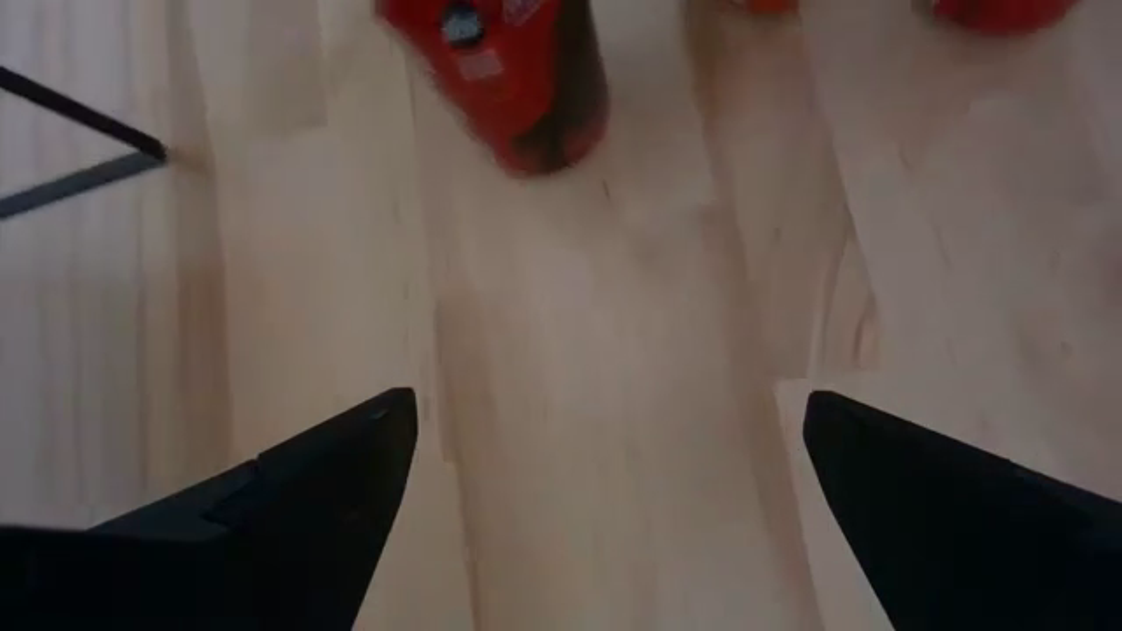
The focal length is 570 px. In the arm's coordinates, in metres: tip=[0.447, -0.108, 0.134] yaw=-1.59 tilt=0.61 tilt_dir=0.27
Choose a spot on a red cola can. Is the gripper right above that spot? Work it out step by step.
Red cola can: pixel (516, 90)
Going straight down, the gripper lands at: (652, 438)
Gap right in the picture ≈ -0.038 m
Gap up in the picture ≈ 0.115 m
Picture right, in the arm's axes = (cos(yaw), sin(yaw)) = (cos(-1.59), sin(-1.59)) = (-0.019, -1.000)
Picture up, in the arm's axes = (-sin(yaw), cos(yaw)) = (1.000, -0.019)
Move = gap right × picture right + gap up × picture up = -0.038 × (-0.019, -1.000) + 0.115 × (1.000, -0.019) = (0.116, 0.036) m
New position = tip + move = (0.447, -0.108) + (0.116, 0.036) = (0.563, -0.072) m
Distance to move = √(0.116² + 0.036²) = 0.121 m
Lined up (within 0.02 m)? 0.121 ≥ 0.02, so no
